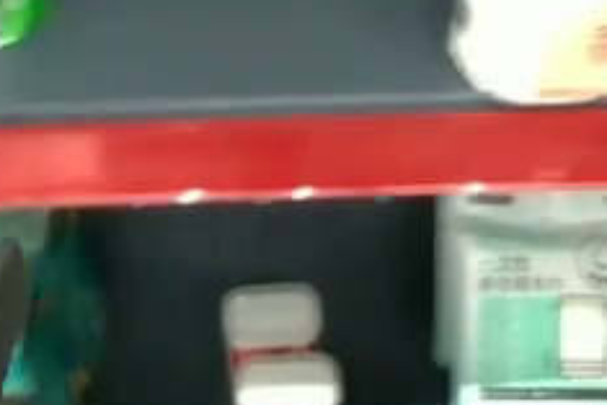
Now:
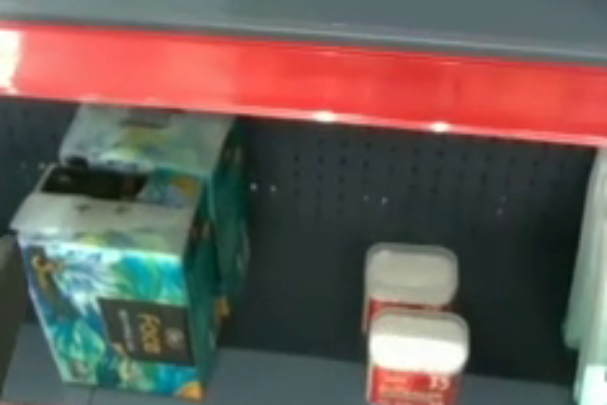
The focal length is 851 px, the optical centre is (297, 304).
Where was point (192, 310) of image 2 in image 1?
[43, 393]
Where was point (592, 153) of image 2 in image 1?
hidden
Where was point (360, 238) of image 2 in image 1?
[216, 282]
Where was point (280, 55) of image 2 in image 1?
[71, 139]
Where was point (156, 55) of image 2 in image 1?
out of view
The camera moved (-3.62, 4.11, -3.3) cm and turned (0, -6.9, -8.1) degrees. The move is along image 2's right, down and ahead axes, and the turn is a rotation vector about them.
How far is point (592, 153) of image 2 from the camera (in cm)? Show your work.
Match in image 1: hidden, so can't triangulate
Depth ≈ 81.0 cm
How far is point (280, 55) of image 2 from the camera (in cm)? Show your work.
Match in image 1: (71, 139)
Lens distortion: small
With the camera's turn undone = (71, 139) rotated by (0, 6.9, 8.1) degrees = (202, 120)
Shift in x = 202 − 280 = -78 px
Pixels from centre = 202 − 297 = -95 px
Depth = (focal length × move right − pixels from centre × move ahead) / shift = (851 × (-3.62) − (-95) × (-3.3)) / (-78) = (-3080.62 − 313.5) / (-78) = -3394.12 / (-78) = 43.5 cm
